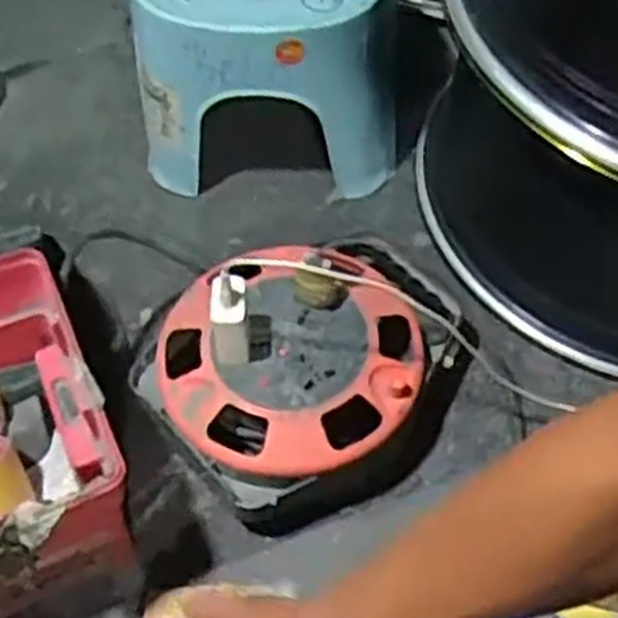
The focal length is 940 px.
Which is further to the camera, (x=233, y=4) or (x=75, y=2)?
(x=75, y=2)

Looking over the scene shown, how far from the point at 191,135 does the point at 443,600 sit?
55.9 centimetres

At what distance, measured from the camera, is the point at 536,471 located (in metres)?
0.378

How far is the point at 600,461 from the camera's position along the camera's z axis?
359 mm

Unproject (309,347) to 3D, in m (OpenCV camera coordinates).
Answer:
(0.001, 0.029, 0.716)

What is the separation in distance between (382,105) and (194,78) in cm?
18.0

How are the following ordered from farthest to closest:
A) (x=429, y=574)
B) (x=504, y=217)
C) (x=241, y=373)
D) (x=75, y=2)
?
(x=75, y=2)
(x=504, y=217)
(x=241, y=373)
(x=429, y=574)

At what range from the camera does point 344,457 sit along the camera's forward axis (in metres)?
0.671

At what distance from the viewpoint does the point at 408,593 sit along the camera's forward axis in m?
0.439

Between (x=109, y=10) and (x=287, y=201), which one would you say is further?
(x=109, y=10)

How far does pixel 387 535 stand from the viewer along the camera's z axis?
28.39 inches

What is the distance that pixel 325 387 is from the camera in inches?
27.41

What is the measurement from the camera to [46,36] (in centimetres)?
110.4

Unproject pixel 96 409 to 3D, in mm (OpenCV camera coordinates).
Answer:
(-135, 65, 613)

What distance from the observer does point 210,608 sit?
1.956 feet

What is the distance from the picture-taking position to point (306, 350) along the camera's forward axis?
715mm

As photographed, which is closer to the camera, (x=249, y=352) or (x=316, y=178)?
(x=249, y=352)

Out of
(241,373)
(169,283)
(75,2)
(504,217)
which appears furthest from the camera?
(75,2)

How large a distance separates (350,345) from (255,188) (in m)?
0.266

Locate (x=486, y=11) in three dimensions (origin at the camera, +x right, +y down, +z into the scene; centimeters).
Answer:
(13.0, -21.8, 68.4)

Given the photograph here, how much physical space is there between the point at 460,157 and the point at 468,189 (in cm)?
3.0

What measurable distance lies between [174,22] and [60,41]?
391 millimetres

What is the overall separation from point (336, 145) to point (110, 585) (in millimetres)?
431
